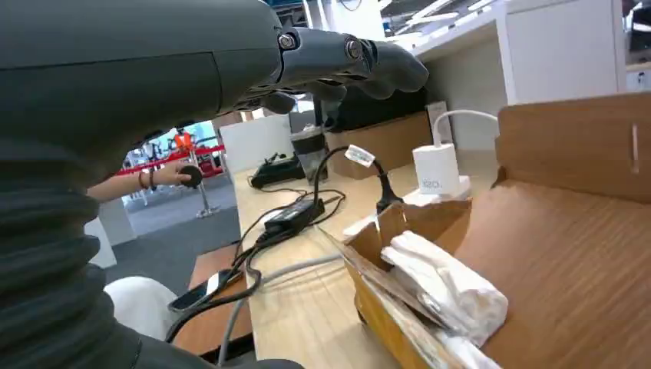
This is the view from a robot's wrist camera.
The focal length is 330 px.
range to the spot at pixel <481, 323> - 7 in
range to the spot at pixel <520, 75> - 18 in
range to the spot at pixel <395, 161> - 33 in
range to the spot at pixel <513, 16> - 17 in
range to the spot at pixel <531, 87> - 18 in
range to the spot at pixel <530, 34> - 17 in
